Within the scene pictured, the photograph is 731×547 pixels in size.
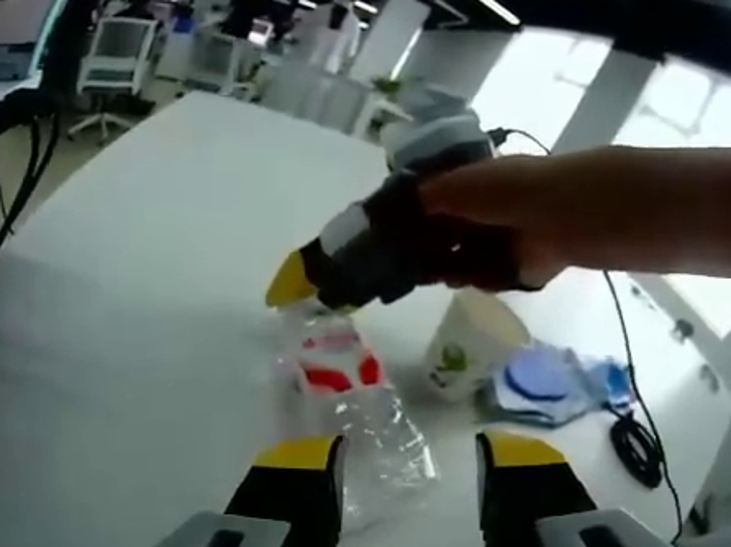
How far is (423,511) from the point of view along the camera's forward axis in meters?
0.181

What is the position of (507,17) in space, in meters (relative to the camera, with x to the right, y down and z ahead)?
(1.718, -3.382, 3.337)

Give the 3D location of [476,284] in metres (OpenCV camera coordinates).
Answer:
(0.074, 0.007, 0.227)

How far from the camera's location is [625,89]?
6.996 feet

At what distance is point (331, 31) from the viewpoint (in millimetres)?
2129

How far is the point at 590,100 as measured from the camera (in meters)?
2.467

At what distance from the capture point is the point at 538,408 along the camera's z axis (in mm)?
298

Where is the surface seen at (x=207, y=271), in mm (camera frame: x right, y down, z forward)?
(-140, -3, 285)

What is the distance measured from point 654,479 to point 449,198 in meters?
0.425

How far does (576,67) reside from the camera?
105.15 inches

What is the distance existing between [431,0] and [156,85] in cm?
409.0

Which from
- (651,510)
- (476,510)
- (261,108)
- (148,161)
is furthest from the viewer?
(261,108)

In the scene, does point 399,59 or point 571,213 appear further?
point 399,59

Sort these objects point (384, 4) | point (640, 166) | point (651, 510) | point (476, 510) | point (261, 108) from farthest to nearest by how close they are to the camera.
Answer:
point (384, 4), point (261, 108), point (651, 510), point (476, 510), point (640, 166)

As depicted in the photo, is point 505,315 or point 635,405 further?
point 635,405

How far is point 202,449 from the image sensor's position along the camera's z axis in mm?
162

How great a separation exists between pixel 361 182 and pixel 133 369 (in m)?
0.555

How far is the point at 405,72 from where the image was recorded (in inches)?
204.91

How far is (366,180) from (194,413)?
0.585 m

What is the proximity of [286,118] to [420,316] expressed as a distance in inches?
30.14

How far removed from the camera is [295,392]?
22.5 cm

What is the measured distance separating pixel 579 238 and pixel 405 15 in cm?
590.2

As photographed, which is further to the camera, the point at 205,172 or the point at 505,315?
the point at 205,172
